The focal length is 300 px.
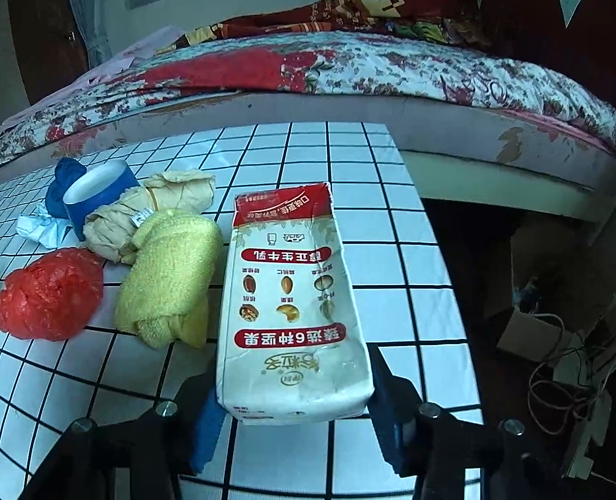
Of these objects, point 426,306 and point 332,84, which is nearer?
point 426,306

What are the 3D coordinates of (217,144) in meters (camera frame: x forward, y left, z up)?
(0.336, 0.108, 0.129)

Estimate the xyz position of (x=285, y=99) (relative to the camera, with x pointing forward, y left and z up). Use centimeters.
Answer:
(40.2, 3.1, 22.3)

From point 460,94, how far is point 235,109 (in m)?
0.348

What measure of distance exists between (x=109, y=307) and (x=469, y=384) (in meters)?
0.228

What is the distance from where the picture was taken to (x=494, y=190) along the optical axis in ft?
1.648

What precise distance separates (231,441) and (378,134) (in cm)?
33.8

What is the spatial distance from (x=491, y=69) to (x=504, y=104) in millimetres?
71

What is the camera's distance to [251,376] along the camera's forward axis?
8.5cm

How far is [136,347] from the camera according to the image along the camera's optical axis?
0.151 m

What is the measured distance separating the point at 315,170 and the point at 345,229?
3.50 inches

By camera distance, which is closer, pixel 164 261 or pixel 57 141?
pixel 164 261

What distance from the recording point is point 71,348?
148 millimetres

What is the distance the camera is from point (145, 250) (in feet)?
0.468

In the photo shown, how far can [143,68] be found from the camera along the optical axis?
49.1 cm

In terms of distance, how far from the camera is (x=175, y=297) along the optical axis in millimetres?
135

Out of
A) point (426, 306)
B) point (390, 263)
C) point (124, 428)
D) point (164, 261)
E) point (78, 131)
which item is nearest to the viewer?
point (124, 428)

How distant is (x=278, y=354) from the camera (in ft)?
0.296

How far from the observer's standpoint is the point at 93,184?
213 millimetres

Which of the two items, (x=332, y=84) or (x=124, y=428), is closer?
(x=124, y=428)

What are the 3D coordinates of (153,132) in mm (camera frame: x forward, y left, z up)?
(430, 255, 204)

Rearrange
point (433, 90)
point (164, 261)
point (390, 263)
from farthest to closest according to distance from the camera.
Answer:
point (433, 90) → point (390, 263) → point (164, 261)

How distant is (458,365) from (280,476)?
0.104 meters
